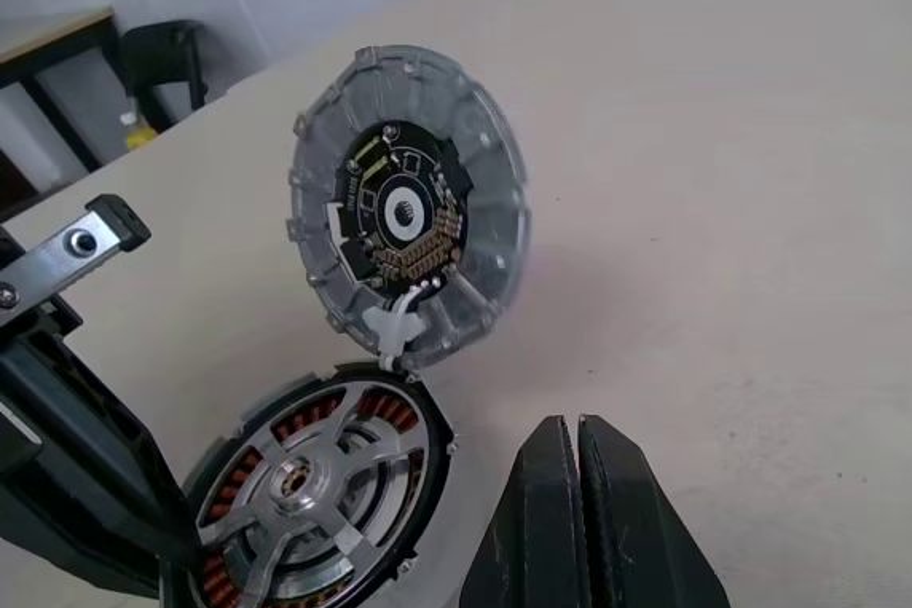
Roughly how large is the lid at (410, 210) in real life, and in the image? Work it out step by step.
Actual span ≈ 8.1 cm
Opposite edges: (351, 65), (466, 344)
Span in pixels = √((466 − 351)² + (344 − 65)²) = 302 px
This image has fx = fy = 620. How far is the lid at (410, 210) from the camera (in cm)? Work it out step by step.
Distance from the camera = focal length × actual span / span in pixels = 620 × 8.1 / 302 = 16.6 cm
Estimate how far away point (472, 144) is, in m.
0.155
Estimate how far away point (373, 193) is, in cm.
17.7
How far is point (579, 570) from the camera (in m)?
0.067
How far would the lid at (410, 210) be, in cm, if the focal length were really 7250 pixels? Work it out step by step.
Distance from the camera = focal length × actual span / span in pixels = 7250 × 8.1 / 302 = 194.5 cm
